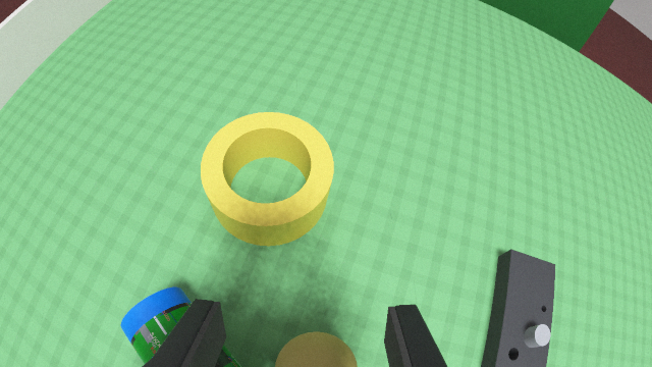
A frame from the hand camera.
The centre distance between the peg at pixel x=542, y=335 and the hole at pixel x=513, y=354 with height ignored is 2.7 cm.
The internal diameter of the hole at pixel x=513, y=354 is 1.2 cm.
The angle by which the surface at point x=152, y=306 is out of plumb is 74 degrees.
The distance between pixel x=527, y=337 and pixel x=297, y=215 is 23.4 cm.
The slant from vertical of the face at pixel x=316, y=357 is 68 degrees.
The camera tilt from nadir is 30 degrees.
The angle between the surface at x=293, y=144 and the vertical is 0 degrees.
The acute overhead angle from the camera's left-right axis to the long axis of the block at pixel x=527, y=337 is 71 degrees.
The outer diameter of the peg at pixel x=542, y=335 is 2.0 cm.
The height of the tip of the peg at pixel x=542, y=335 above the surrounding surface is 1.6 cm.
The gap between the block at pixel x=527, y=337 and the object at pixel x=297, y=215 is 18.8 cm.
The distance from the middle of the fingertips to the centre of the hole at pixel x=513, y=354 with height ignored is 19.5 cm.
